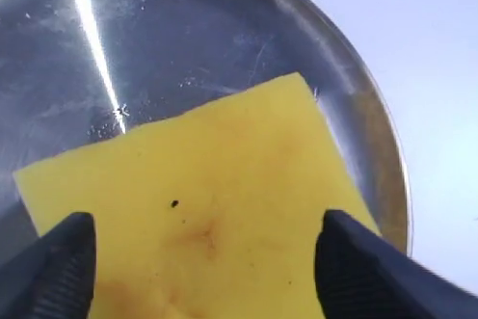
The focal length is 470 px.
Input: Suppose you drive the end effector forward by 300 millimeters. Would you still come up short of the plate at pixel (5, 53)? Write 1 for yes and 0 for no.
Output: 0
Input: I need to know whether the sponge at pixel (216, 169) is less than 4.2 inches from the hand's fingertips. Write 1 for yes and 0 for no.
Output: 1
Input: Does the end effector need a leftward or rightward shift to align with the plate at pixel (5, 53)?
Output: left
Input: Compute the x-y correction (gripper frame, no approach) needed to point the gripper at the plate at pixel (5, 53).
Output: left: 98 millimeters and up: 29 millimeters
